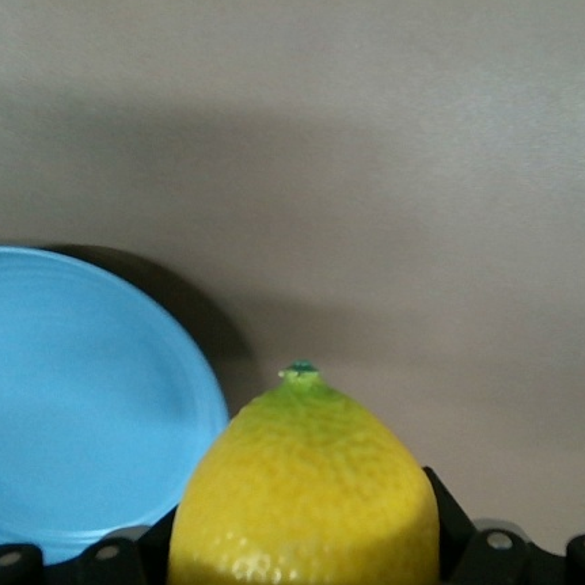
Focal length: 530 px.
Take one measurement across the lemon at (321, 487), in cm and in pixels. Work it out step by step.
Actual size: about 5.3 cm
Edge pixels: (187, 487), (430, 487)
Size in pixels = 430 - 187 = 243 px
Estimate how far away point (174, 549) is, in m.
0.104
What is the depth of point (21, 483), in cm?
28.1
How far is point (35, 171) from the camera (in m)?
0.248
